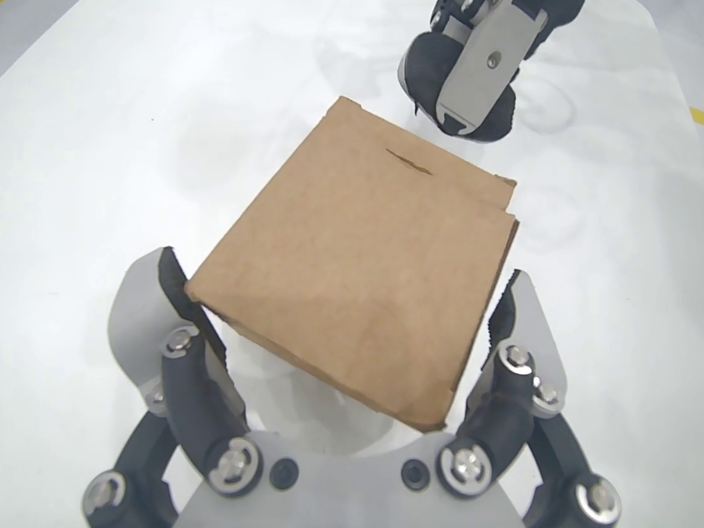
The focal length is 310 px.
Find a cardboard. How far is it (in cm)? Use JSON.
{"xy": [362, 267], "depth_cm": 9.6}
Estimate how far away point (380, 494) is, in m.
0.06
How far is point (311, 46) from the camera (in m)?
0.25
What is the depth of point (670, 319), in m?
0.20
